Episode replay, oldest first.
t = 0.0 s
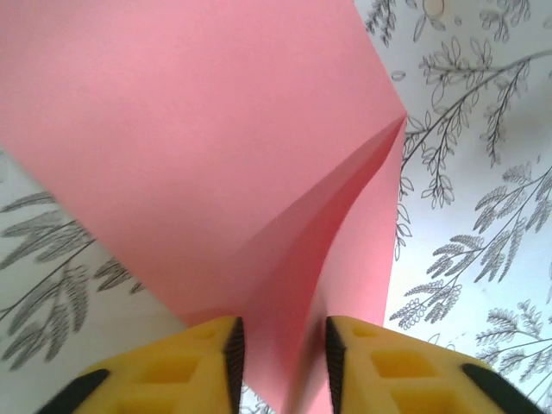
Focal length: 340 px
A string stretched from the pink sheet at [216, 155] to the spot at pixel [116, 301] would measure 5cm.
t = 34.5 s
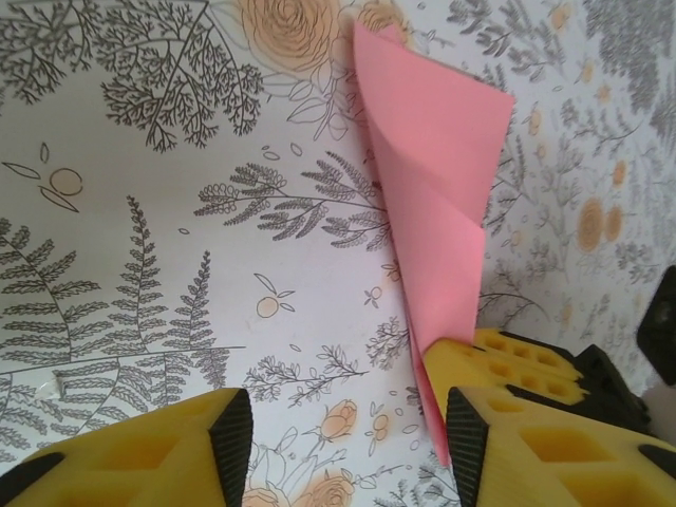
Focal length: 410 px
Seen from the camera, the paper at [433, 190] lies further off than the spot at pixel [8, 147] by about 7cm.
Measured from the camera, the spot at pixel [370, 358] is 19cm away.
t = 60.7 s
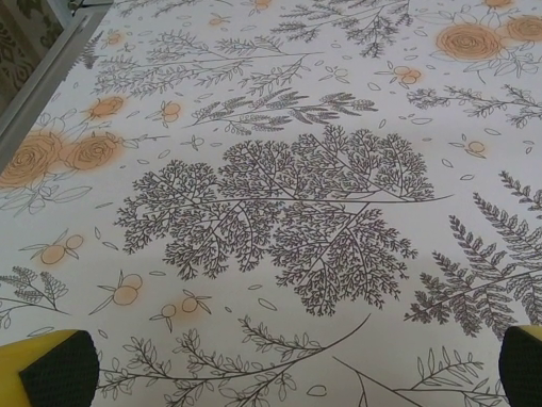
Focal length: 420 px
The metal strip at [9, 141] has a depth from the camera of 28cm.
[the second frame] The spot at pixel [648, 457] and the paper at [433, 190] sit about 13cm from each other.
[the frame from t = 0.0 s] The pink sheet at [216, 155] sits 9cm from the camera.
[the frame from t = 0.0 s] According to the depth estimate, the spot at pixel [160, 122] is 9cm from the camera.
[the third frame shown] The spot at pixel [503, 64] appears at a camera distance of 24cm.
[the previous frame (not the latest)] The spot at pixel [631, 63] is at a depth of 30cm.
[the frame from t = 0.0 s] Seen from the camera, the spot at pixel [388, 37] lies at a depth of 11cm.
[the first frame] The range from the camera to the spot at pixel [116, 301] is 9cm.
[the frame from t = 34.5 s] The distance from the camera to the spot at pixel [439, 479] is 23cm.
